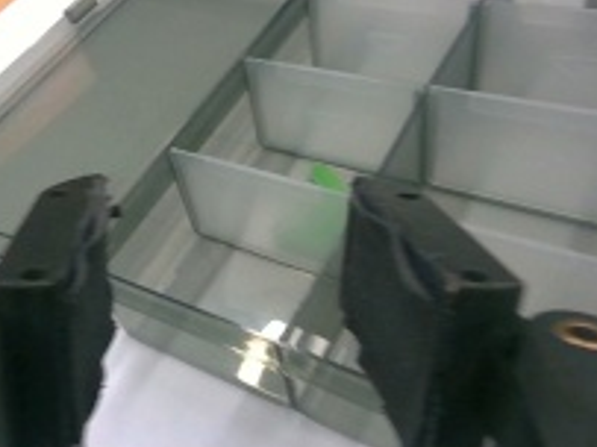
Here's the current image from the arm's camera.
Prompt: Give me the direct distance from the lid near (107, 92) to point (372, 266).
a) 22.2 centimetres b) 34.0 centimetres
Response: a)

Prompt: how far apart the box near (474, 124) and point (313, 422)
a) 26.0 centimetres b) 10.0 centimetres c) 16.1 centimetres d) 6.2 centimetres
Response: b)

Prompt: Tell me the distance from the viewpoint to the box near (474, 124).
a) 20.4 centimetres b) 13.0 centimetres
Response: a)

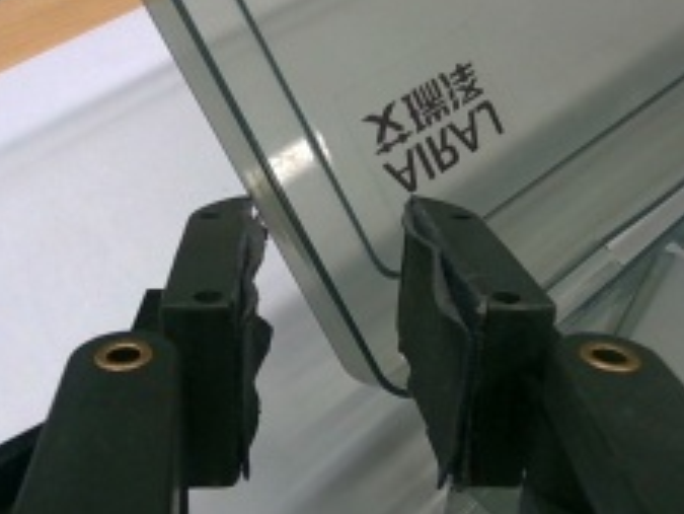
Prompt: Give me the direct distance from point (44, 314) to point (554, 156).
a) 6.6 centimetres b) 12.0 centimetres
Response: b)

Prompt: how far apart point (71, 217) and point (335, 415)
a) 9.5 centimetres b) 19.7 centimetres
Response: a)

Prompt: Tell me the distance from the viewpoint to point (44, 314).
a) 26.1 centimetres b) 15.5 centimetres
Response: b)

